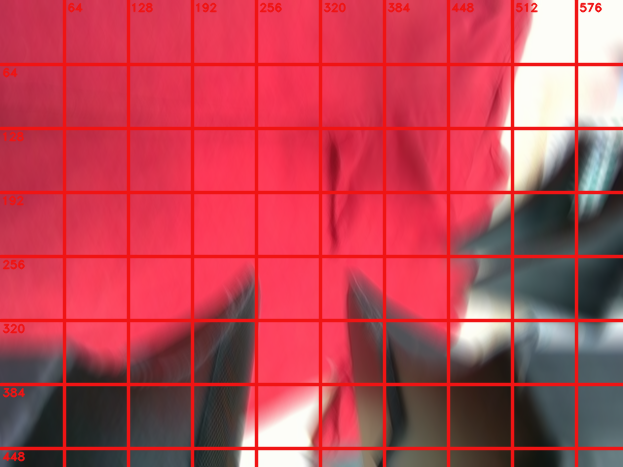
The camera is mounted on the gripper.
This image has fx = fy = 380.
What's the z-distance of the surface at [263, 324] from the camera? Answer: approx. 30.8 cm
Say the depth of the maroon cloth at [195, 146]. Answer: approx. 24.1 cm
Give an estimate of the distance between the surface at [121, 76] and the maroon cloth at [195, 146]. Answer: approx. 5.5 cm
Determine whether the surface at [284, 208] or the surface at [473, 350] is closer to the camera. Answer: the surface at [284, 208]
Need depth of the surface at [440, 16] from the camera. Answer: approx. 33.4 cm
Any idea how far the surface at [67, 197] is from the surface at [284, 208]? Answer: approx. 14.2 cm
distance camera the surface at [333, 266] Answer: approx. 33.8 cm
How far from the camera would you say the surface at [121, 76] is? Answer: approx. 20.7 cm
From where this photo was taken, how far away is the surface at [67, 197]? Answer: approx. 20.8 cm
